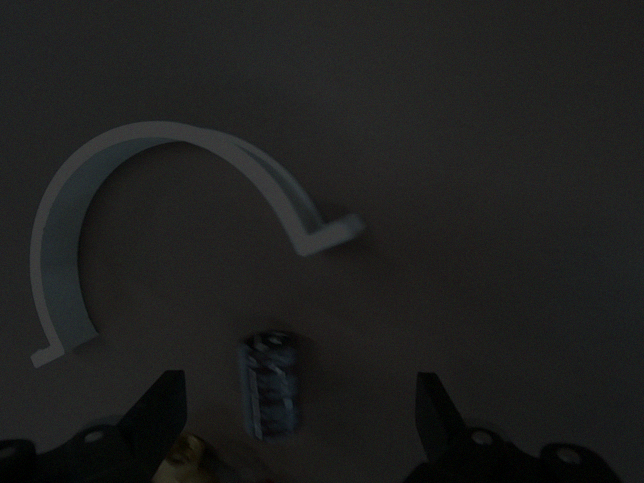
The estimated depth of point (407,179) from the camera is 7.0 inches.
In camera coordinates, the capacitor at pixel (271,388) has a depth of 7.4 inches.
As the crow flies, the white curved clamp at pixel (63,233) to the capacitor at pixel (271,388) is 5.6 inches.
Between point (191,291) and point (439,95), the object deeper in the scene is point (191,291).
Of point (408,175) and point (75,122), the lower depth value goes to point (408,175).
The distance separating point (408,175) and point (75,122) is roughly 7.2 inches.
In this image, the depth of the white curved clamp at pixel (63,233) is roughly 8.4 inches.
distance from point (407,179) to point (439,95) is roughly 1.5 inches
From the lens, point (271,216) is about 7.8 inches away.
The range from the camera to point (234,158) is 6.7 inches.
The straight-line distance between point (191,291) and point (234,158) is 3.3 inches.
